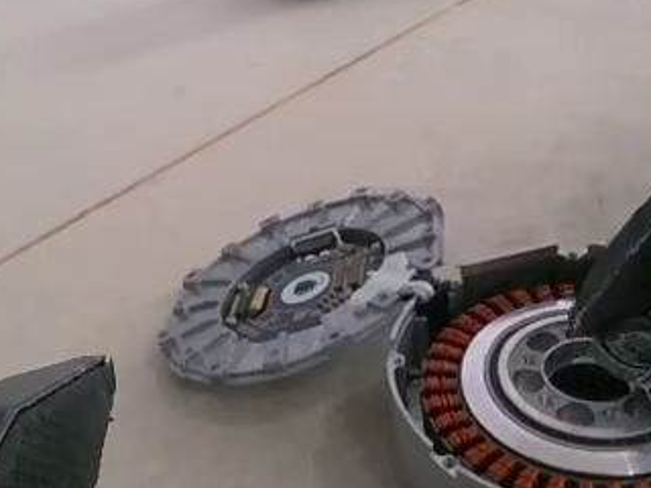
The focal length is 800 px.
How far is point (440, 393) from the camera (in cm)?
18.2
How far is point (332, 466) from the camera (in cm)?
19.2
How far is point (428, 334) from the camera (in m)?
0.21
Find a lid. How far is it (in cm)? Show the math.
Location: (326, 273)
Endpoints: (169, 361), (440, 207)
Size in the image = √((440 − 169)² + (361 − 207)²) = 312 px
Actual size ≈ 9.2 cm
Distance from the camera = focal length × actual size / size in the image = 800 × 9.2 / 312 = 23.6 cm
